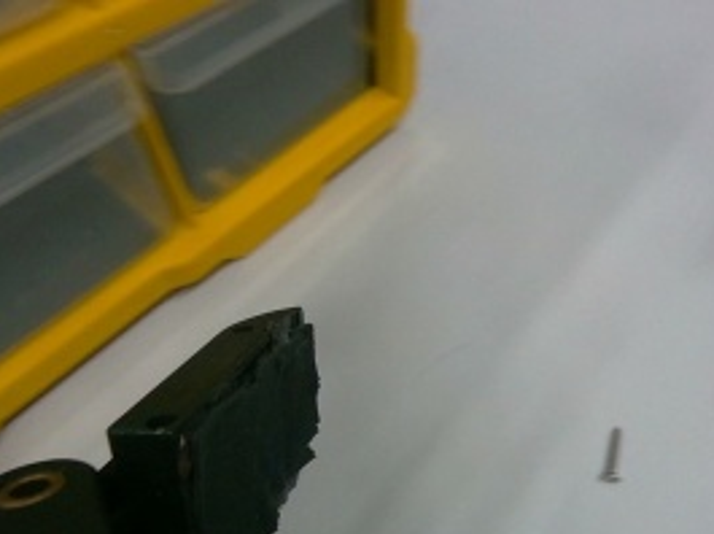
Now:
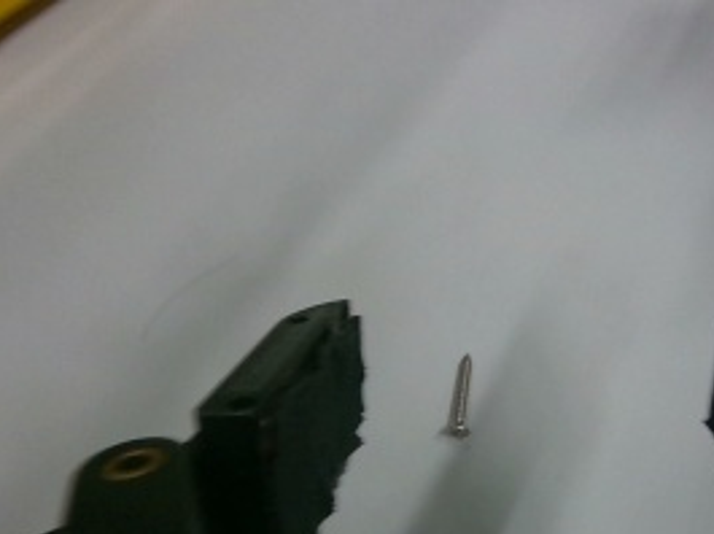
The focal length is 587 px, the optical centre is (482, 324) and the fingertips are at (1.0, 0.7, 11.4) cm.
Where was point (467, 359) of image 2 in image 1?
[618, 430]
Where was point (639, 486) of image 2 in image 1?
out of view
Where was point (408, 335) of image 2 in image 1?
[578, 409]
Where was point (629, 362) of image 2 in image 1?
out of view
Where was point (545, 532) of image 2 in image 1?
out of view
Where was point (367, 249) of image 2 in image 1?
[552, 347]
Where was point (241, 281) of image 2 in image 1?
[469, 361]
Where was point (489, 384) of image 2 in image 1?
[633, 449]
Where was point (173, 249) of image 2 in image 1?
[428, 334]
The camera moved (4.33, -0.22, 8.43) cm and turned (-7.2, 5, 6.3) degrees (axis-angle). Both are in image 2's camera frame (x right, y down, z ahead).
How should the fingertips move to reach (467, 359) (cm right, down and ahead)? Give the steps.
Match in image 1: (618, 430)
Lens distortion: small
With the camera's turn undone = (618, 430) rotated by (7.2, -5, -6.3) degrees = (570, 342)
Shift in x = 570 − 467 = 103 px
Pixels from centre = 570 − 482 = 88 px
Depth = (focal length × move right − pixels from centre × move ahead) ÷ shift = (587 × 4.33 − 88 × 8.43) ÷ 103 = (2541.71 − 741.84) ÷ 103 = 1799.87 ÷ 103 = 17.5 cm
Right of the camera = (x − centre x) × depth ÷ focal length = (467 − 482) × 17.5 ÷ 587 = -0.4 cm
Down from the camera = (y − centre y) × depth ÷ focal length = (359 − 324) × 17.5 ÷ 587 = 1.0 cm
From the fingertips = (right, down, depth) − fingertips = (-0.4, 1.0, 17.5) − (1.0, 0.7, 11.4) = (-1.4, 0.3, 6.1) cm
If I closed now, would that point be between the fingertips? no
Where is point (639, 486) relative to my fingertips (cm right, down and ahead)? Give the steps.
Match in image 1: out of view, so can't triangulate
Estimated depth ≈ 16.6 cm
Right of the camera = (x − centre x) × depth ÷ focal length = (639 − 482) × 16.6 ÷ 587 = 4.4 cm
Down from the camera = (y − centre y) × depth ÷ focal length = (486 − 324) × 16.6 ÷ 587 = 4.6 cm
From the fingertips = (right, down, depth) − fingertips = (4.4, 4.6, 16.6) − (1.0, 0.7, 11.4) = (3.4, 3.9, 5.2) cm
If I closed now, would that point be between the fingertips? no
